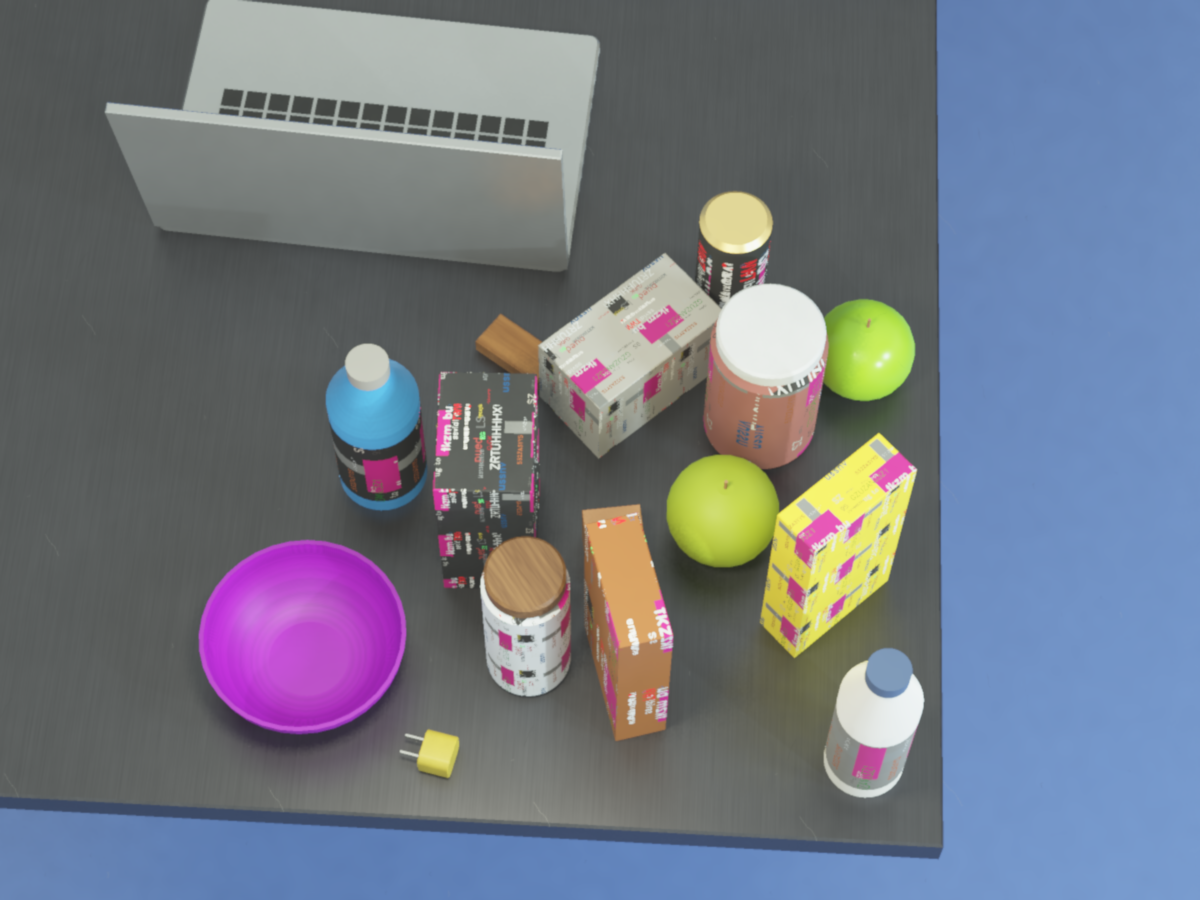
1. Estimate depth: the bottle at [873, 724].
168 cm
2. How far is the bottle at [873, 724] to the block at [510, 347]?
44 cm
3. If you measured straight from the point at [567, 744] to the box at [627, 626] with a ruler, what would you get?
18 cm
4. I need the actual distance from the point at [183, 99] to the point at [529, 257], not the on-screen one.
32 cm
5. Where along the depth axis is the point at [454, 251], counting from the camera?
197 cm
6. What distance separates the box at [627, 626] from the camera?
166 cm
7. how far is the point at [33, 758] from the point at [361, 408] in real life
34 cm
